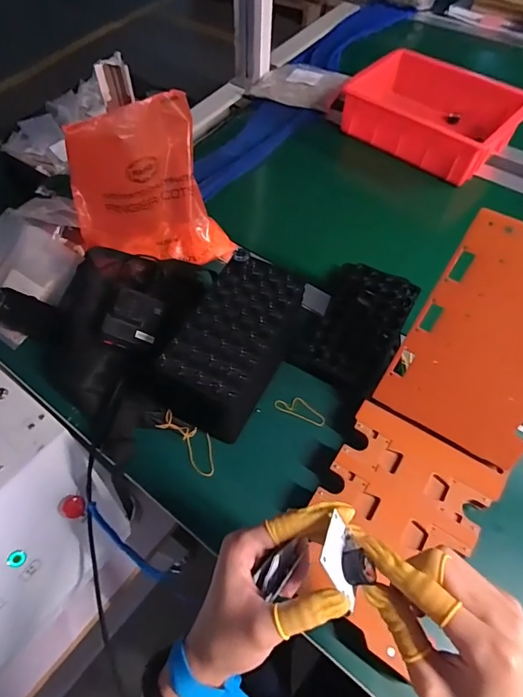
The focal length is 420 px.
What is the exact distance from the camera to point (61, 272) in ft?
2.077

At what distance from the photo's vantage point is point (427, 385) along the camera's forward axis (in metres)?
0.497

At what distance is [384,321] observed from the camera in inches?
23.61

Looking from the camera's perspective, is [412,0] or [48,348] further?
[412,0]

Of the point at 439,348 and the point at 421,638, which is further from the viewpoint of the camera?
the point at 439,348

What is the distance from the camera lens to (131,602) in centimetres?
93.9

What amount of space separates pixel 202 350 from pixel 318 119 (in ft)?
2.187

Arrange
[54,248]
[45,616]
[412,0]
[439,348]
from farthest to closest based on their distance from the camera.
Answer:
[412,0], [54,248], [45,616], [439,348]

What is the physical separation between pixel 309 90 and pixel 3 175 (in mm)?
920

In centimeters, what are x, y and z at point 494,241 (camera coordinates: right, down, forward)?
(22.5, -10.4, 43.3)

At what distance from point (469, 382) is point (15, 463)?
562 mm

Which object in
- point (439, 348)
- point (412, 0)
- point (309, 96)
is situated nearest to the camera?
point (439, 348)

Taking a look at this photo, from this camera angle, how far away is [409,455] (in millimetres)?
505

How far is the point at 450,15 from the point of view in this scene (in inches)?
43.07

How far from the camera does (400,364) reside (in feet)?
1.655

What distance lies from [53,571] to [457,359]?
1.864ft

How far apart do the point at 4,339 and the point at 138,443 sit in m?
0.279

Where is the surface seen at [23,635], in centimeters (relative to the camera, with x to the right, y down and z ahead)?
(-30.8, 37.0, 52.1)

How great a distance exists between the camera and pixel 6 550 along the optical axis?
50.9 cm

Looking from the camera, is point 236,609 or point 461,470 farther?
point 461,470

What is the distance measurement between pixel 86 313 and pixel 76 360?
6.5 centimetres

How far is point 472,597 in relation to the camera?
26.2cm

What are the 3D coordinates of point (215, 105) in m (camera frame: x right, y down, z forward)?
(-0.104, -0.537, 0.926)
